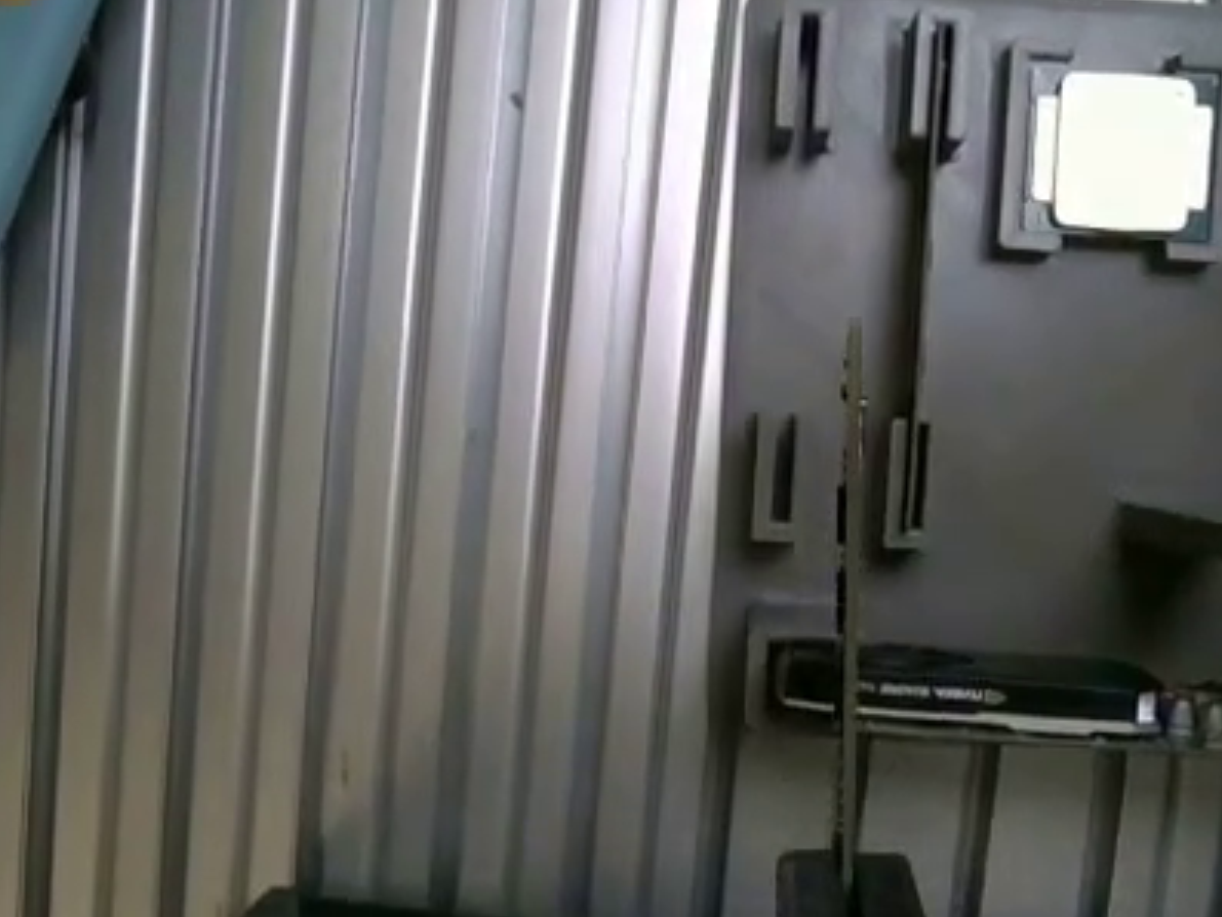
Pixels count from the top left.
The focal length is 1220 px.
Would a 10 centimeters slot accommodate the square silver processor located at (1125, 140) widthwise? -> yes
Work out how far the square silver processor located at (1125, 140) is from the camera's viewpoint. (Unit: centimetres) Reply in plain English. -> The square silver processor located at (1125, 140) appears at a camera distance of 32.9 centimeters.
